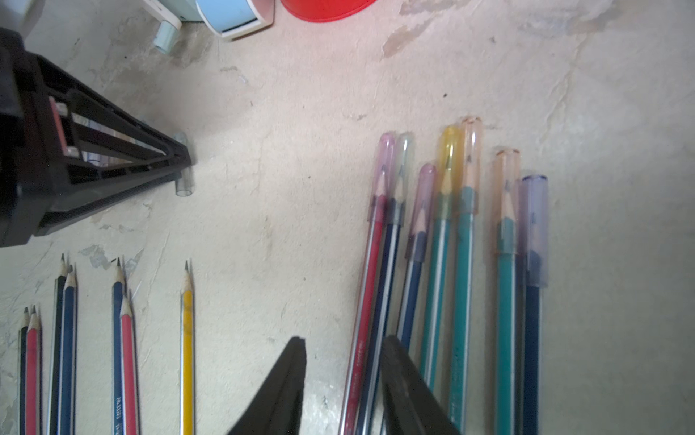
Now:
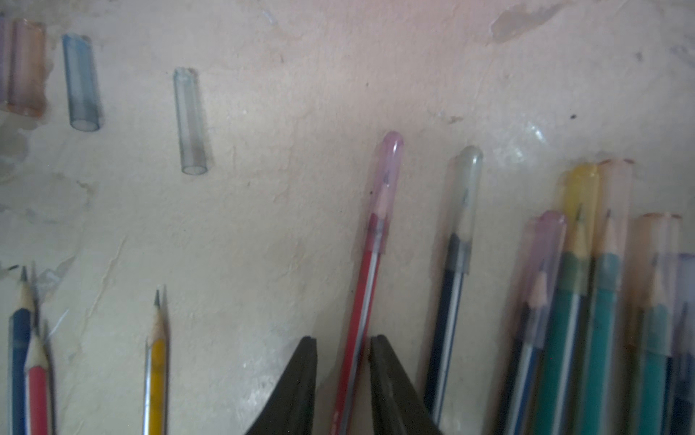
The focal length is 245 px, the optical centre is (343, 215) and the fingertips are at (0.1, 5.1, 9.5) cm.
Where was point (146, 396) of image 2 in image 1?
[181, 326]
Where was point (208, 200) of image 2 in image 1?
[213, 201]
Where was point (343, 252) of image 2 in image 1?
[294, 220]
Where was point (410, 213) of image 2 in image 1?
[335, 186]
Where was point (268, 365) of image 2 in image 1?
[251, 301]
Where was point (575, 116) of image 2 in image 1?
[446, 94]
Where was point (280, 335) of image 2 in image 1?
[258, 280]
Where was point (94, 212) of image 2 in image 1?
[152, 220]
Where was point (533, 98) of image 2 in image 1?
[415, 89]
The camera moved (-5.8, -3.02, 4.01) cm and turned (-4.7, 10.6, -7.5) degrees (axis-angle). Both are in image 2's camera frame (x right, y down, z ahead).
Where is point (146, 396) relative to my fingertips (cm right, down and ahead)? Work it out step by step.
In image 1: (181, 326)
Lens distortion: small
Without the rotation = (181, 326) rotated by (4.7, -10.6, 7.5) degrees = (99, 291)
Disparity in y = 291 − 396 = -105 px
Pixels from centre = 291 − 215 = 76 px
Depth = (focal length × move down − pixels from centre × move ahead) / disparity = (245 × (-3.02) − 76 × 4.01) / (-105) = (-739.9 − 304.76) / (-105) = -1044.66 / (-105) = 9.9 cm
Right of the camera ≈ -8.0 cm
Down from the camera ≈ 6.8 cm
Offset = (right, down, depth) − fingertips = (-8.0, 6.8, 9.9) − (0.1, 5.1, 9.5) = (-8.1, 1.7, 0.4) cm
Between the fingers? no
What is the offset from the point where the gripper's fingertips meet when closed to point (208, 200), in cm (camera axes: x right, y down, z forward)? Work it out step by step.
In image 1: (213, 201)
Lens distortion: small
Without the rotation = (213, 201) rotated by (4.7, -10.6, 7.5) degrees = (151, 155)
Disparity in x = 151 − 208 = -57 px
Pixels from centre = 151 − 343 = -192 px
Depth = (focal length × move right − pixels from centre × move ahead) / disparity = (245 × (-5.8) − (-192) × 4.01) / (-57) = (-1421 − (-769.92)) / (-57) = -651.08 / (-57) = 11.4 cm
Right of the camera = (x − centre x) × depth / focal length = (208 − 343) × 11.4 / 245 = -6.3 cm
Down from the camera = (y − centre y) × depth / focal length = (200 − 215) × 11.4 / 245 = -0.7 cm
Offset = (right, down, depth) − fingertips = (-6.3, -0.7, 11.4) − (0.1, 5.1, 9.5) = (-6.4, -5.8, 1.9) cm
Between the fingers? no
